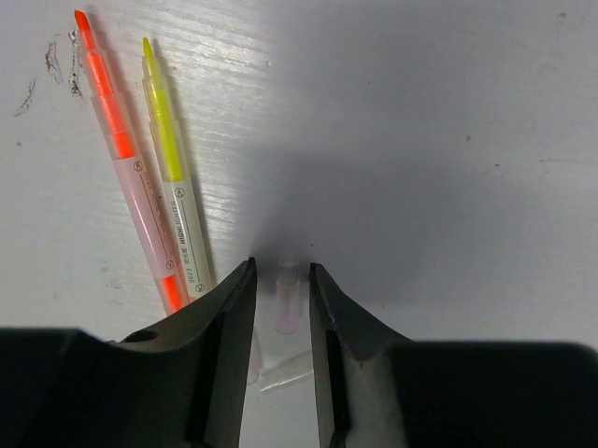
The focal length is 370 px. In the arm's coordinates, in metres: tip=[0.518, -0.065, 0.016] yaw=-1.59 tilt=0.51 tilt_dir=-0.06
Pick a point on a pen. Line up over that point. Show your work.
Pen: pixel (129, 165)
Spot straight below the gripper: (283, 267)
Offset right in the image ≈ -0.054 m
Offset up in the image ≈ 0.043 m
Image right, in the arm's axes = (cos(yaw), sin(yaw)) = (cos(-1.59), sin(-1.59)) = (-0.019, -1.000)
Image up, in the arm's axes = (-sin(yaw), cos(yaw)) = (1.000, -0.019)
Move = offset right × image right + offset up × image up = -0.054 × (-0.019, -1.000) + 0.043 × (1.000, -0.019) = (0.044, 0.053) m
Goal = tip + move = (0.518, -0.065) + (0.044, 0.053) = (0.562, -0.012) m
Length of the move = √(0.044² + 0.053²) = 0.069 m
Lined up to begin with (within 0.02 m)? 0.069 ≥ 0.02, so no
